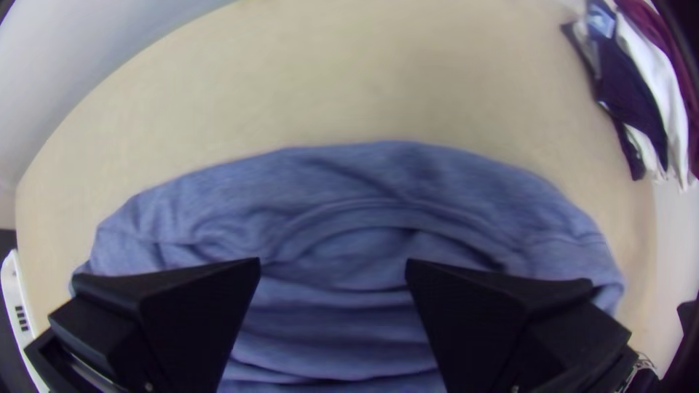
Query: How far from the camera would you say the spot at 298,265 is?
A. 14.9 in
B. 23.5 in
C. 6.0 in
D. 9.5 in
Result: C.
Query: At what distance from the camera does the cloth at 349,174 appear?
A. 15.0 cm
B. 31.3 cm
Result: A.
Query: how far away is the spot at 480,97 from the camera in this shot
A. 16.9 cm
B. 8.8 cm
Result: A.
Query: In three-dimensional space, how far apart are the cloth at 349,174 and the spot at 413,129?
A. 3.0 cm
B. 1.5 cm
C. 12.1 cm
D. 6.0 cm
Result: D.
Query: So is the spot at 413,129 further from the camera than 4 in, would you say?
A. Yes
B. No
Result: A.
